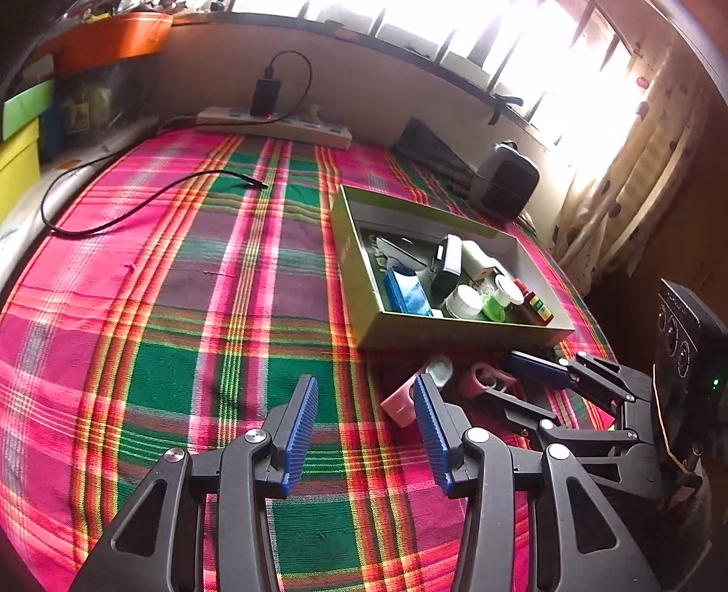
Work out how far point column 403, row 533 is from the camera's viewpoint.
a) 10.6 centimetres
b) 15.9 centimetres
a
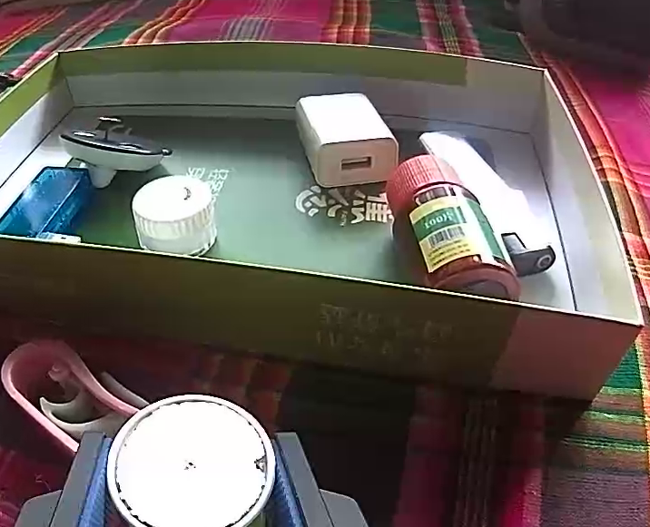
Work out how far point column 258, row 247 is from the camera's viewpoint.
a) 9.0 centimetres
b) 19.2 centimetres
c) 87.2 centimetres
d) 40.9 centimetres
b
